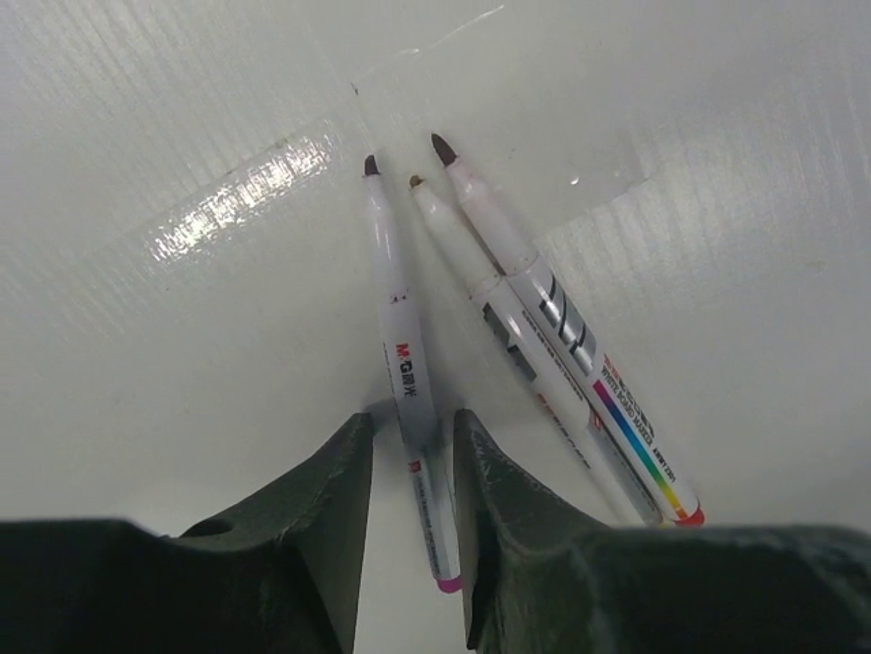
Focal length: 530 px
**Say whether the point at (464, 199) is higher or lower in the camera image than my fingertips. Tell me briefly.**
The point at (464, 199) is higher in the camera image.

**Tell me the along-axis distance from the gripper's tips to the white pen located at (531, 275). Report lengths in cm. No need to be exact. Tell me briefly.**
The white pen located at (531, 275) is 1 cm ahead.

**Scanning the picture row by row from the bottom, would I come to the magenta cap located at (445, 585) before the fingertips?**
Yes.

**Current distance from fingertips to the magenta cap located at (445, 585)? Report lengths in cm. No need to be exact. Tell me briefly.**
The gap is 6 cm.

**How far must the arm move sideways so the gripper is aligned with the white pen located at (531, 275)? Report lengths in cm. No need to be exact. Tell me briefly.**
Should be 3 cm to the right.

